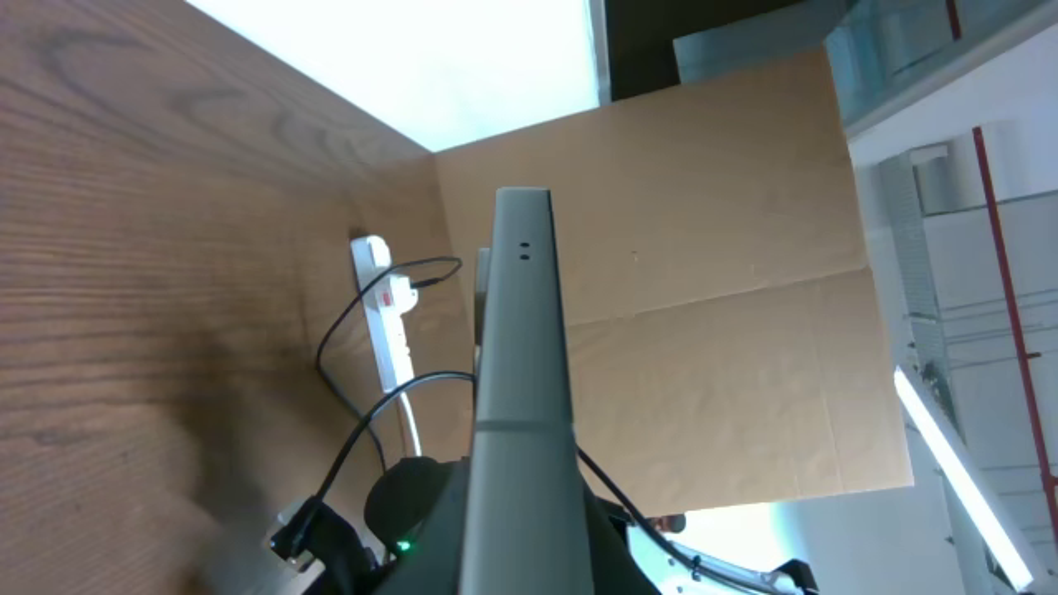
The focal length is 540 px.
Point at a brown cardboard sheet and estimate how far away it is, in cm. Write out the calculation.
Position in the image: (736, 399)
Edge pixels: (628, 102), (717, 504)
Apparent span = sqrt((717 - 628)**2 + (504 - 102)**2) = 412 px
Actual span ~ 78.1 cm
Depth = focal length * actual span / apparent span = 540 * 78.1 / 412 = 102.4 cm
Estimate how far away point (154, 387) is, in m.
0.375
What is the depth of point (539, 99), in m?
0.951
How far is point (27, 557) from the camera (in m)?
0.282
